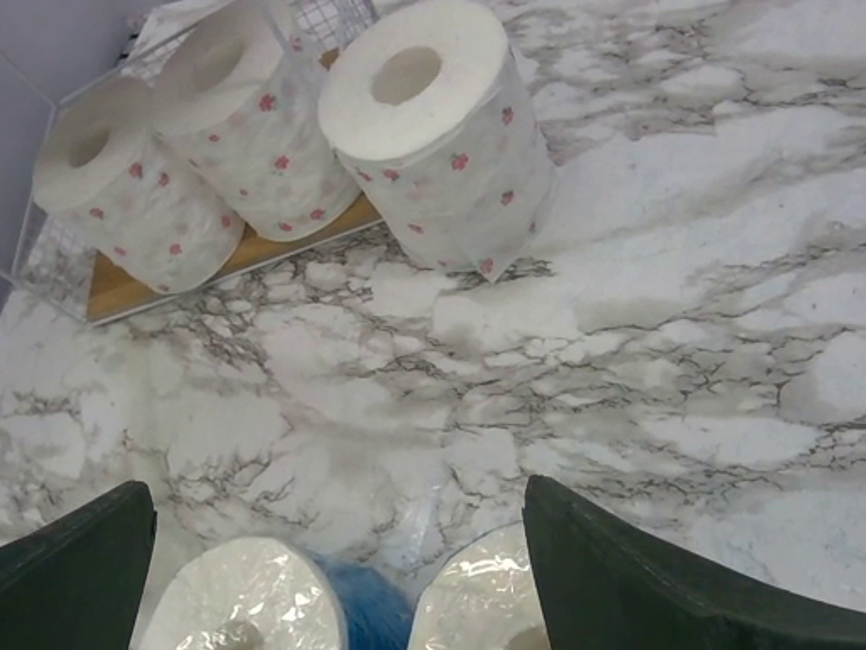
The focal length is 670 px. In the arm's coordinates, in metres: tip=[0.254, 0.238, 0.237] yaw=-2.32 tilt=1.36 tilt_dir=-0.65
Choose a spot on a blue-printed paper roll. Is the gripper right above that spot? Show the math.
Blue-printed paper roll: at (274, 649)
Where the gripper would land: (493, 590)
Offset right in the picture ≈ -0.097 m
Offset up in the picture ≈ -0.014 m
Picture right, in the arm's axes = (cos(yaw), sin(yaw)) = (cos(-2.32), sin(-2.32)) = (-0.681, -0.732)
Picture up, in the arm's axes = (-sin(yaw), cos(yaw)) = (0.732, -0.681)
Move = offset right × picture right + offset up × picture up = -0.097 × (-0.681, -0.732) + (-0.014) × (0.732, -0.681) = (0.056, 0.081) m
Goal = tip + move = (0.254, 0.238) + (0.056, 0.081) = (0.310, 0.319) m
Length of the move = √(0.056² + 0.081²) = 0.098 m
Lined up (within 0.02 m)? 0.098 ≥ 0.02, so no
